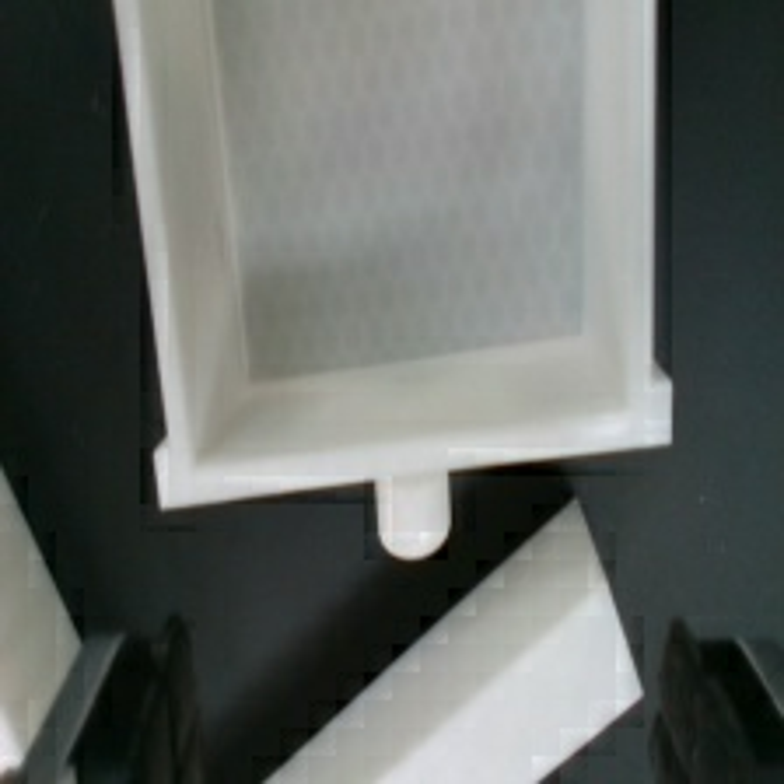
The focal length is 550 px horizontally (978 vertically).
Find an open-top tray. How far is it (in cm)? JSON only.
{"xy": [404, 246], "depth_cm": 15.5}
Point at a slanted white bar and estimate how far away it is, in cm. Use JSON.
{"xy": [526, 666], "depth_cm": 14.0}
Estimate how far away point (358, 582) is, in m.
0.171
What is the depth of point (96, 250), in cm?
16.1
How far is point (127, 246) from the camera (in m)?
0.160
